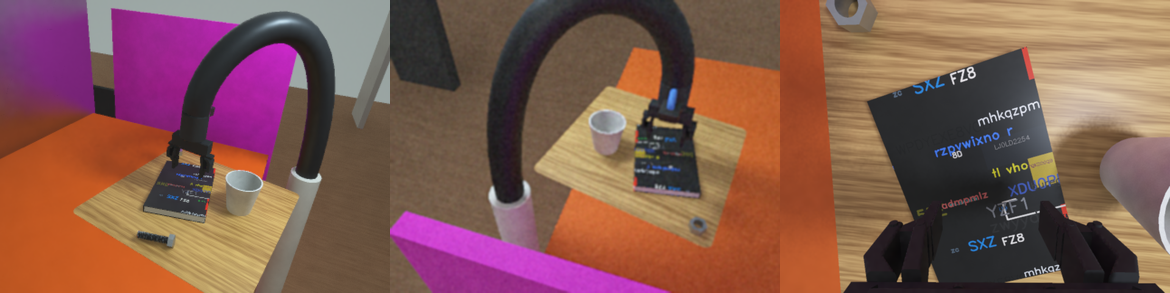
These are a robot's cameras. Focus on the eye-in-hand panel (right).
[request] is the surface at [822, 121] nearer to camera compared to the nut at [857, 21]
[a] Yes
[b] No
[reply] b
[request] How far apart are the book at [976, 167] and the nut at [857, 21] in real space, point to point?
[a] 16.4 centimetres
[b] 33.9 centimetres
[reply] a
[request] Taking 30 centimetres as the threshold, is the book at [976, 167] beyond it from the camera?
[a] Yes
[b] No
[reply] b
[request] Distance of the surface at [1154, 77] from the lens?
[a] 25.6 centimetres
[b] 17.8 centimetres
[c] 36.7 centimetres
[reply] b
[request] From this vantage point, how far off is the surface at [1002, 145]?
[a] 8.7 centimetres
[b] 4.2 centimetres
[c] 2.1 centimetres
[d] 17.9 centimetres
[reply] d
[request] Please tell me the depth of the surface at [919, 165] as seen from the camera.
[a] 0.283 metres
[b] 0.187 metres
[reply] b
